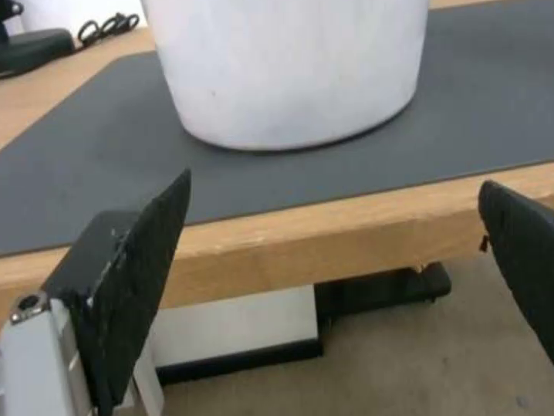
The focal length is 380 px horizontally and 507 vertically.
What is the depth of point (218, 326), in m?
1.090
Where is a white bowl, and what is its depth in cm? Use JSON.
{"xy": [288, 36], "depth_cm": 21.5}
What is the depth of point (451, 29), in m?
0.458
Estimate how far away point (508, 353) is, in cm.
106.3
